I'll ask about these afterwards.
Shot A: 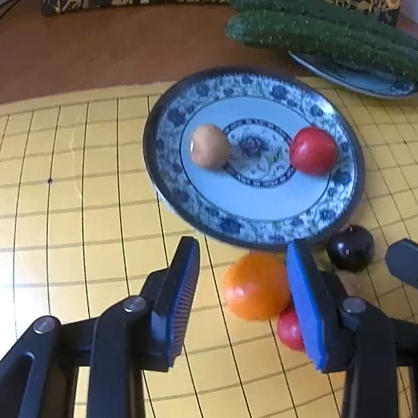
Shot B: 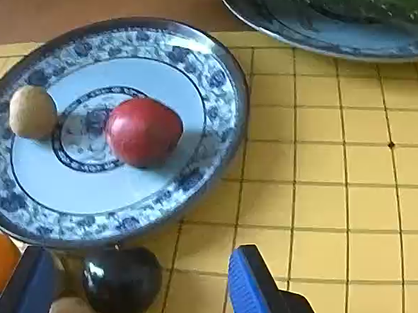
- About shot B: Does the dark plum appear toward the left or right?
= left
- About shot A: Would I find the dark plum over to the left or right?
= right
